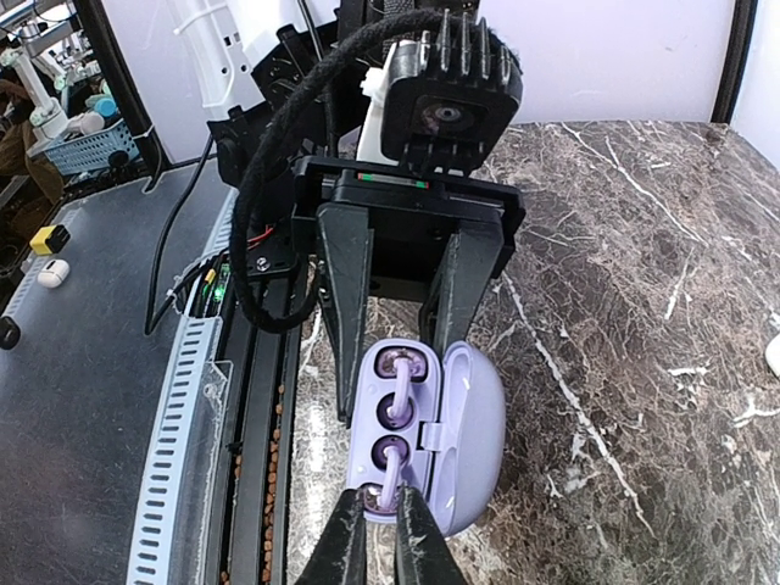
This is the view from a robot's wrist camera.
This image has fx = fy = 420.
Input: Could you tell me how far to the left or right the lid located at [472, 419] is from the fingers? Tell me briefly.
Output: Looks like 1.0 in to the right.
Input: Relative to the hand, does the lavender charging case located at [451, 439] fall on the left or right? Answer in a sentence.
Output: I'd say right.
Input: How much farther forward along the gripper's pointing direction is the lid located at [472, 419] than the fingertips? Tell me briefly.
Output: Around 1.0 in forward.
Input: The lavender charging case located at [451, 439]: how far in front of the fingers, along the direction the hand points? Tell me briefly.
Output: 1.0 in forward.
